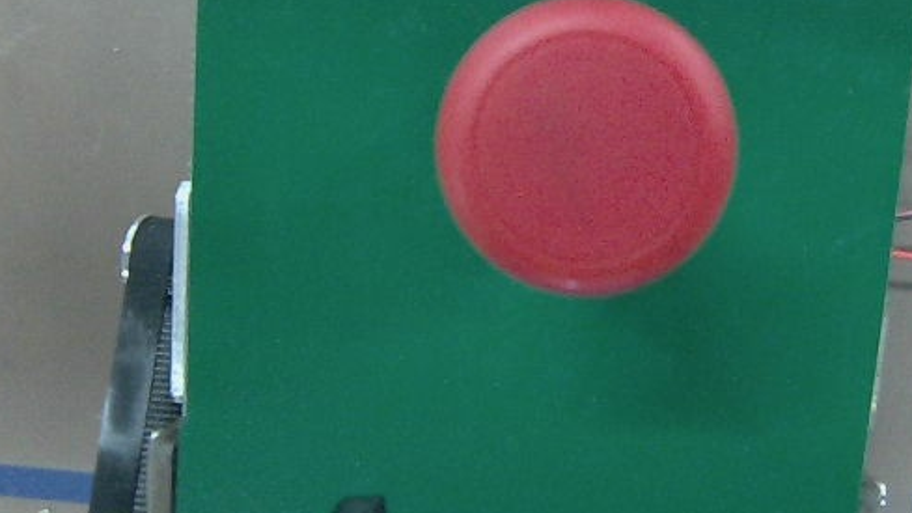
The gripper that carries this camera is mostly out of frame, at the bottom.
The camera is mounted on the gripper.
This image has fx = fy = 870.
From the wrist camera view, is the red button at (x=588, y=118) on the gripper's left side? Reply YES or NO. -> YES
